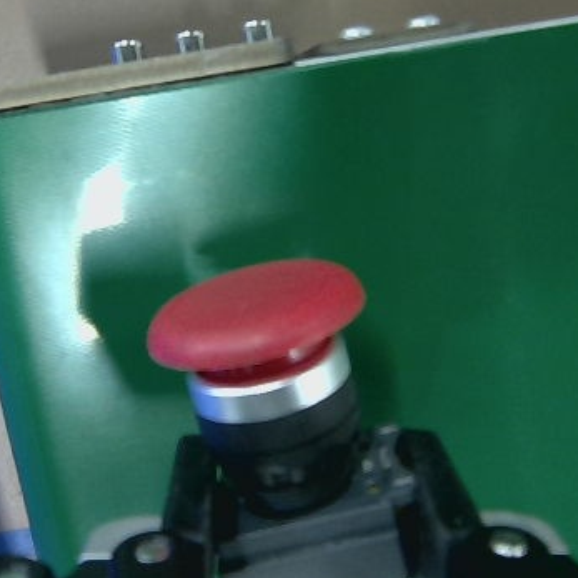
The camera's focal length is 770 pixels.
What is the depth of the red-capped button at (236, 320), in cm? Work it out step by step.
Actual span ≈ 4.2 cm
Edge pixels: (149, 344), (361, 286)
Apparent span = √((361 - 149)² + (344 - 286)²) = 220 px
Depth = focal length · actual span / apparent span = 770 · 4.2 / 220 = 14.7 cm
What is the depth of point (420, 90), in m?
0.165
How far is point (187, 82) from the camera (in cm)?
16.4
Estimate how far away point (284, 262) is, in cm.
16.4
